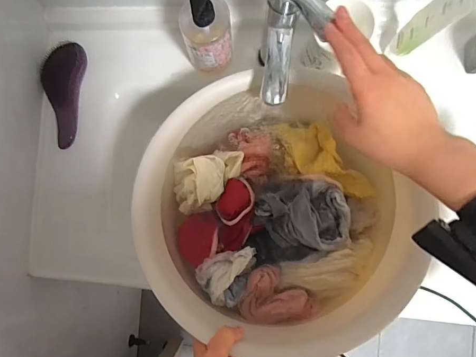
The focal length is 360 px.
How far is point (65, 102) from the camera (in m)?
0.611
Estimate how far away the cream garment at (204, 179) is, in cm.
51.4
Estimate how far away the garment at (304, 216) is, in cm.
49.1
